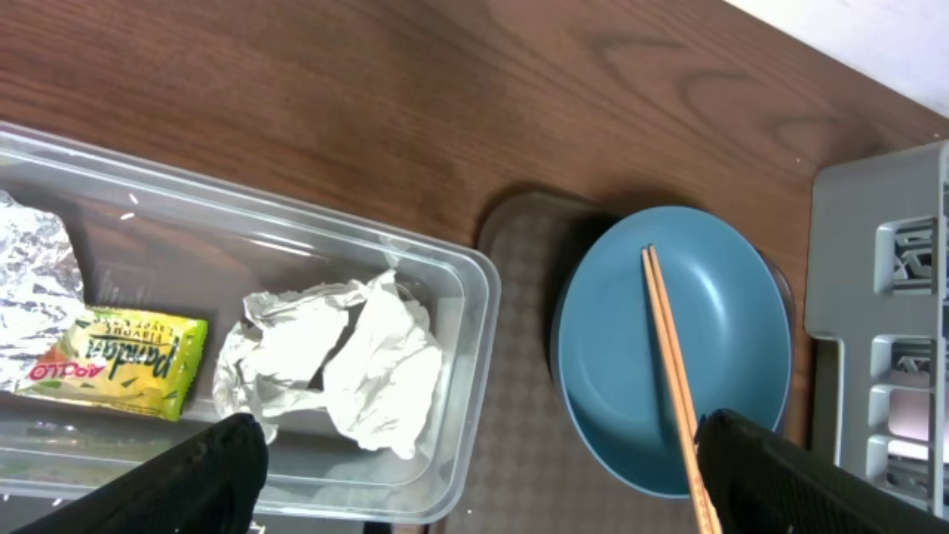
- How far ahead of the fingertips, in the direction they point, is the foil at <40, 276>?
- 15.0 cm.
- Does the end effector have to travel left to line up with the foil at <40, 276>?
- Yes.
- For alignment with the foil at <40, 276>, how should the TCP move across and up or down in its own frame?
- Left by 22.8 cm and down by 4.1 cm.
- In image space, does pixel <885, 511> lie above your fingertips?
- No.
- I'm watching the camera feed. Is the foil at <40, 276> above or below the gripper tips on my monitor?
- Above.
